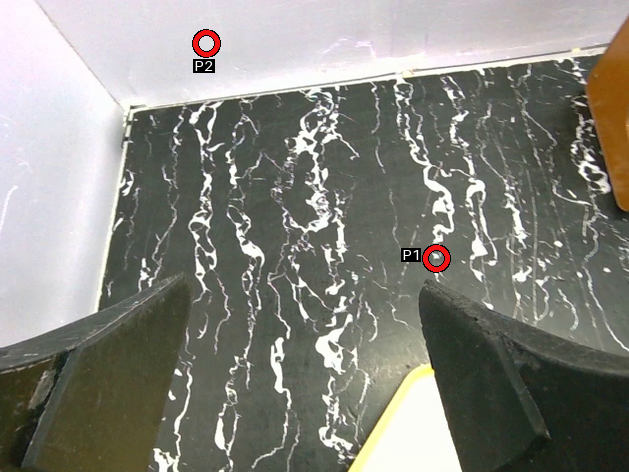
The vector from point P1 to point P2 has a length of 38.1 centimeters.
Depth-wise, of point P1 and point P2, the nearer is point P1.
